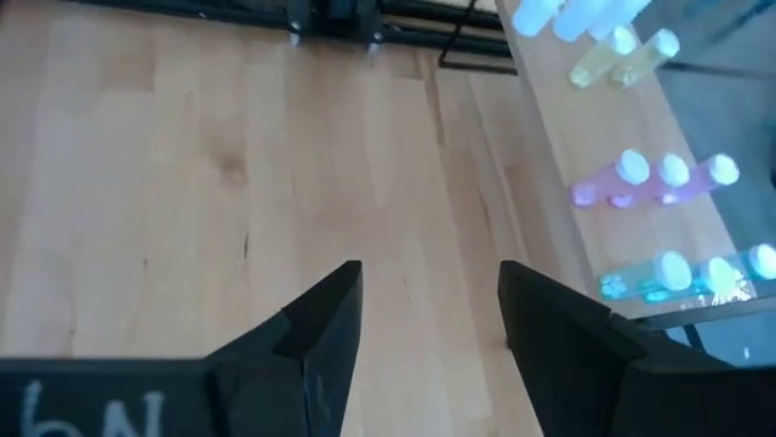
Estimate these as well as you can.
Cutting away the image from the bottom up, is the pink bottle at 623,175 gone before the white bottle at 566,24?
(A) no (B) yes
(B) yes
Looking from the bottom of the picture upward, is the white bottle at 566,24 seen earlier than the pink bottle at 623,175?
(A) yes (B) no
(B) no
